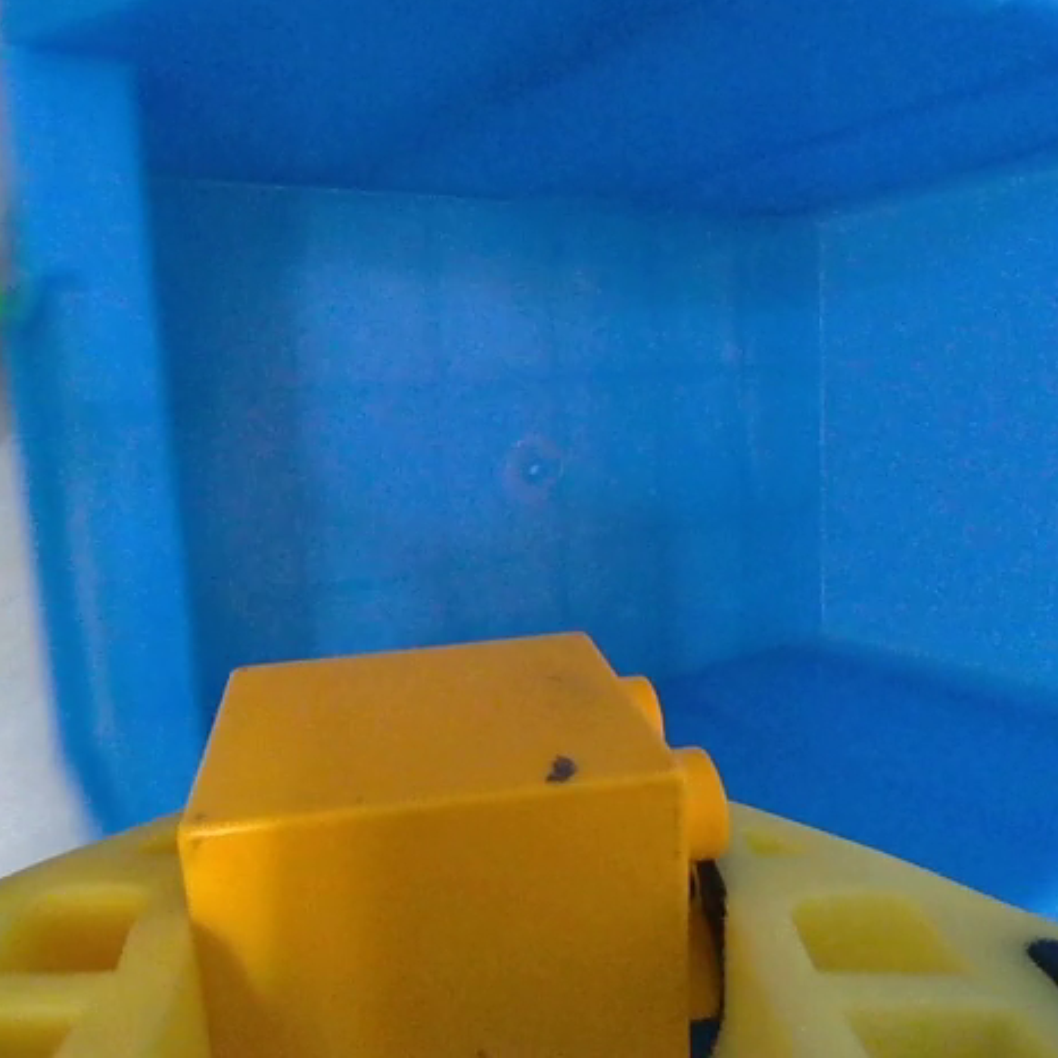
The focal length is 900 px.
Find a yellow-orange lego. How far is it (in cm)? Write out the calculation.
Pixel: (432, 857)
Edges: (180, 845), (723, 845)
Apparent size = 723 - 180 = 543 px
True size: about 4.4 cm
Distance = focal length * true size / apparent size = 900 * 4.4 / 543 = 7.3 cm
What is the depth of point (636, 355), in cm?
22.8
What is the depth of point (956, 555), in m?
0.24
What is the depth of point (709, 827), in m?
0.07
